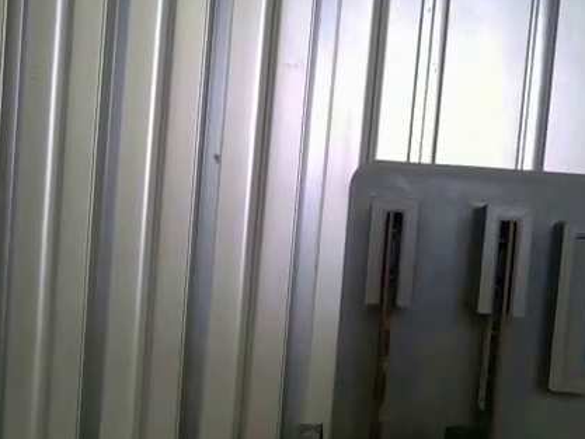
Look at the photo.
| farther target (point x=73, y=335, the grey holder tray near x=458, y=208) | point x=73, y=335 |
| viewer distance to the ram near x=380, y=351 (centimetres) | 18.9 |
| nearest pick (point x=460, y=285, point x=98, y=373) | point x=460, y=285 |
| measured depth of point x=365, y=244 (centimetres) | 19.5 |
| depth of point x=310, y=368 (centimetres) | 20.3 |
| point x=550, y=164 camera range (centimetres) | 19.2 |
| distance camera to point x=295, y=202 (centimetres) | 20.8 |
